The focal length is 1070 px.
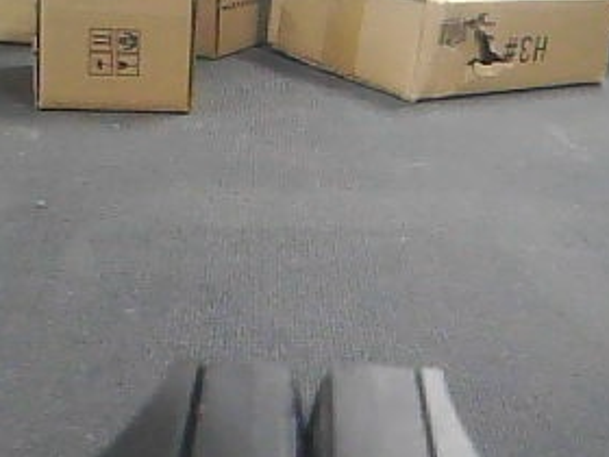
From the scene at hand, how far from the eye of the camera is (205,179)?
26.04 inches

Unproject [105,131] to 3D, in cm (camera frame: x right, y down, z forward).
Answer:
(-13.7, -6.7, 73.6)

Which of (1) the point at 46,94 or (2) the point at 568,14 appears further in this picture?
(2) the point at 568,14

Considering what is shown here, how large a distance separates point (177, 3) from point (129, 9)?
34 mm

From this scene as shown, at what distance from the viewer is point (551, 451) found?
1.330 ft

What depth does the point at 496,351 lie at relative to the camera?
1.573 ft

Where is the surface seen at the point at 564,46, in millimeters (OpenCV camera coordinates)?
(236, -166, 983)

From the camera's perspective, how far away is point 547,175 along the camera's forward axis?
74.1 centimetres

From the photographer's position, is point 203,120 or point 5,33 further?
point 5,33

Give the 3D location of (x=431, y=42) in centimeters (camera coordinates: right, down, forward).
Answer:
(10.5, -15.4, 88.7)

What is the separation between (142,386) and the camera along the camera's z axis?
0.423 meters

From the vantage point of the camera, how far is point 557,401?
44.3 cm

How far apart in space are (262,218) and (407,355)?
0.169 meters

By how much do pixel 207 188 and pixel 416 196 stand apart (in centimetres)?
13.1

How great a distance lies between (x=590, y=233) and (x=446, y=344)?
7.61 inches

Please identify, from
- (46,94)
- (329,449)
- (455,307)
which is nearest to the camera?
(329,449)

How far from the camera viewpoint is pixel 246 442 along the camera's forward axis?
9.8 cm

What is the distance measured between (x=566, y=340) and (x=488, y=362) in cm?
5.1

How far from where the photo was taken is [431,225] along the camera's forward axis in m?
0.627

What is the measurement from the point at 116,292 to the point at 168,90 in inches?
12.35

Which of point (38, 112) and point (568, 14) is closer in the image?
point (38, 112)

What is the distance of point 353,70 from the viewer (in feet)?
3.119

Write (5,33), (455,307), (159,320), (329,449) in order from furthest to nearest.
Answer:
(5,33), (455,307), (159,320), (329,449)
